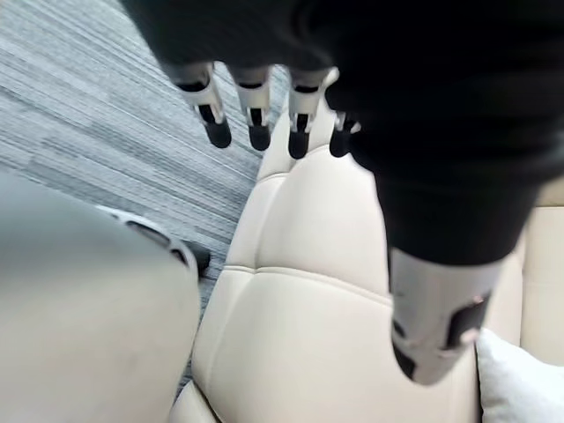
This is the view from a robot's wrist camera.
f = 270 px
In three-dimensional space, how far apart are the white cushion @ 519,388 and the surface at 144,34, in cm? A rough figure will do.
It's about 53 centimetres.
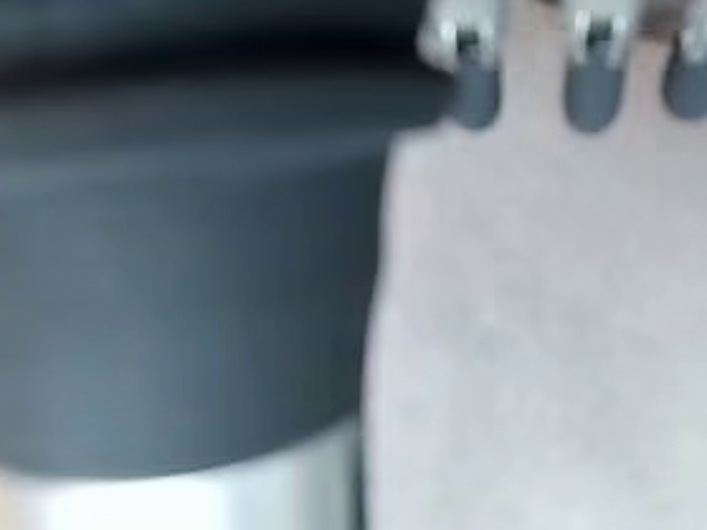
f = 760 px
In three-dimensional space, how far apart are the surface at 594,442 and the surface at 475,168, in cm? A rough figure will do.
It's about 10 centimetres.
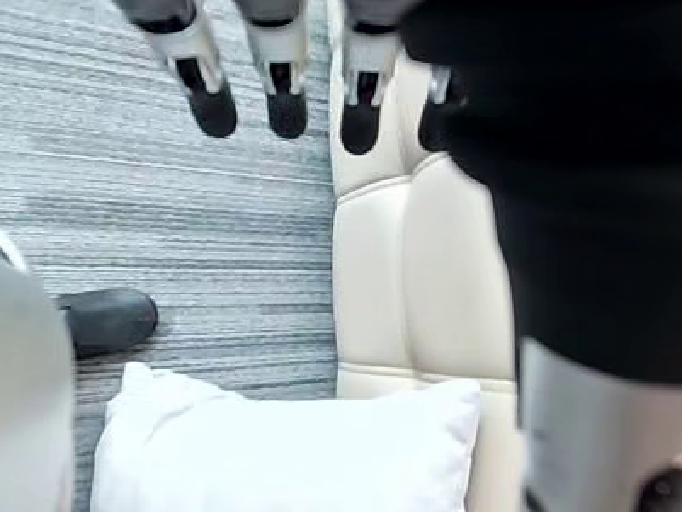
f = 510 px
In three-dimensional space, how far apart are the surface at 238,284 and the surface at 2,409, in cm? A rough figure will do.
It's about 47 centimetres.
